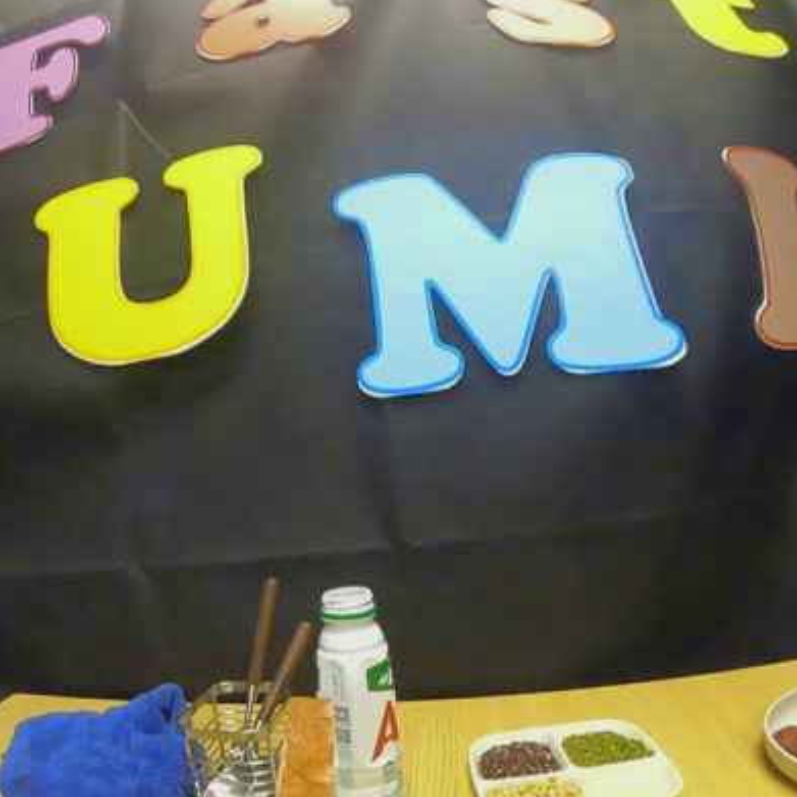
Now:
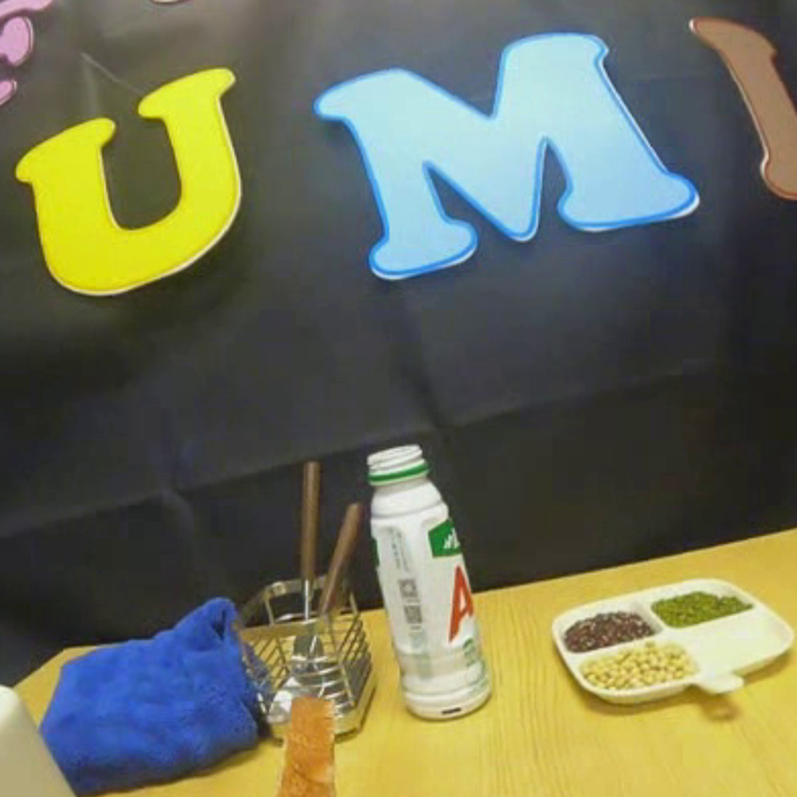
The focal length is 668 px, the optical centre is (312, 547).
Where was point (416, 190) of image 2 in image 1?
[415, 309]
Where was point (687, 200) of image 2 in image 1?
[673, 350]
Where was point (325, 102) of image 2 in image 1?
[344, 200]
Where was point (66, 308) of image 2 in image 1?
[62, 369]
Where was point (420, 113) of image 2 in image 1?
[434, 226]
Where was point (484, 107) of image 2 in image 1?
[497, 227]
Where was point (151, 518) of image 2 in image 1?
[112, 586]
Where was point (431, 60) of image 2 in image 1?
[457, 166]
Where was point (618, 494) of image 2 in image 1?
[553, 621]
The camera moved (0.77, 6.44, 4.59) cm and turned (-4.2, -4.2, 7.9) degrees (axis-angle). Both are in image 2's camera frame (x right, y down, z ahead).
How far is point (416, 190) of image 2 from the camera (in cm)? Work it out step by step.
Same point in image 1: (415, 309)
Lens distortion: too large to triangulate
Depth by eye: about 59.6 cm
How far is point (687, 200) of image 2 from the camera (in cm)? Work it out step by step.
Same point in image 1: (673, 350)
Lens distortion: too large to triangulate
Depth by eye: about 51.9 cm
